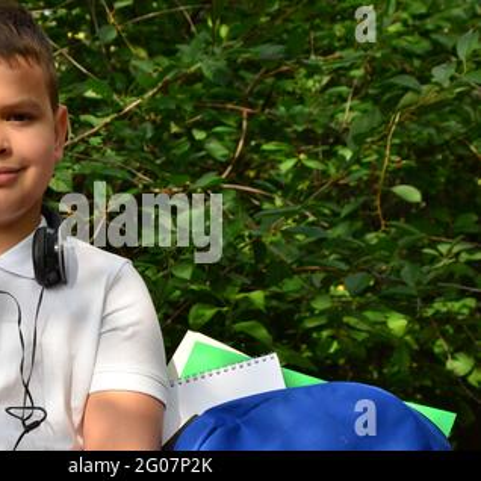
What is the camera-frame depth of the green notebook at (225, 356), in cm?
187.0
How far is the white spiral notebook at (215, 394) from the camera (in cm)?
177.2
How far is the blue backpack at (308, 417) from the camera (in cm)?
158.6
